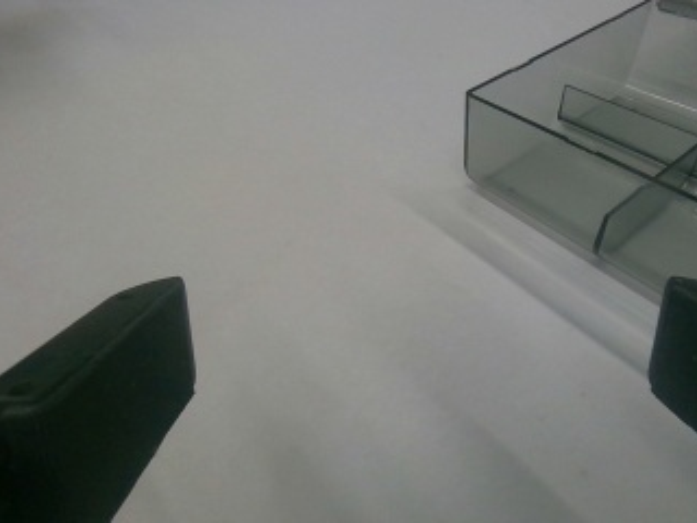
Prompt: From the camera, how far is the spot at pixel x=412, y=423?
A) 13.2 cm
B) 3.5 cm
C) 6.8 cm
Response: A)

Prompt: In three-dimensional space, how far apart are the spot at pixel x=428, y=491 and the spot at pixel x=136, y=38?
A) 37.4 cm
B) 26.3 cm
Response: A)

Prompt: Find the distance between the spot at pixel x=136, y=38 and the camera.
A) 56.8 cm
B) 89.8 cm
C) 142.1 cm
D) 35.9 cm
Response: D)

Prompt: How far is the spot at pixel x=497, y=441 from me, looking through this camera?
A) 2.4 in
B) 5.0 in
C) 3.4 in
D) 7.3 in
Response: B)

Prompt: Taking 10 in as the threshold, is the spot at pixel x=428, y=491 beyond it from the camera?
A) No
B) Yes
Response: A)

